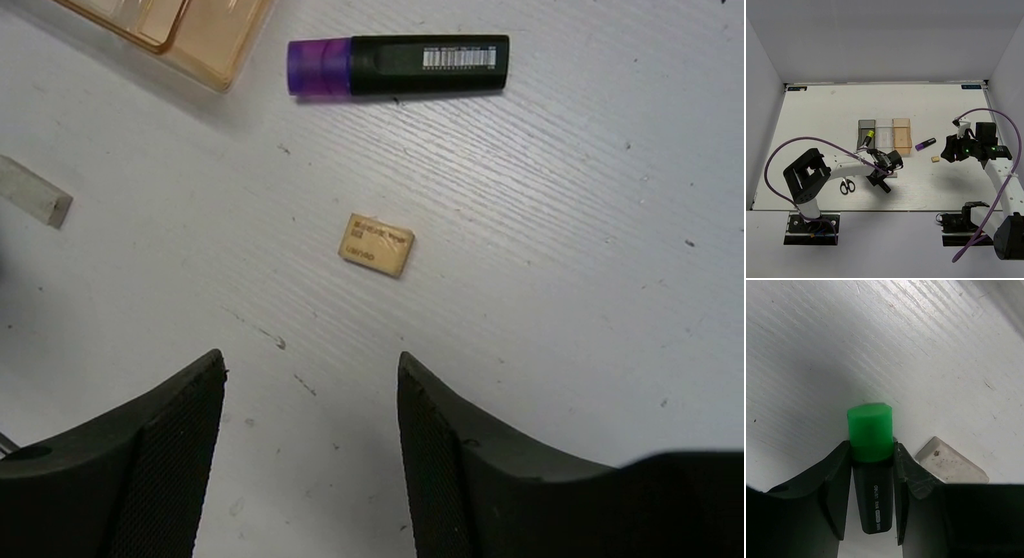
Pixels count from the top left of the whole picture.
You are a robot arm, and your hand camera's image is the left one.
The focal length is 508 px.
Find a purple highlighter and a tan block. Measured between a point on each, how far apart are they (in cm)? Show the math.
Purple highlighter: pixel (404, 66), depth ≈ 23.7 cm
Tan block: pixel (376, 243), depth ≈ 24.8 cm
Difference in the image plane ≈ 8.3 cm
Depth difference = 24.8 - 23.7 = 1.1 cm
Distance = √(difference in the image plane² + depth difference²) = √(8.3² + 1.1²) = 8.4 cm
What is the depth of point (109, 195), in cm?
29.5
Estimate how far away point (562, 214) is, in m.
0.24
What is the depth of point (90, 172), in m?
0.30
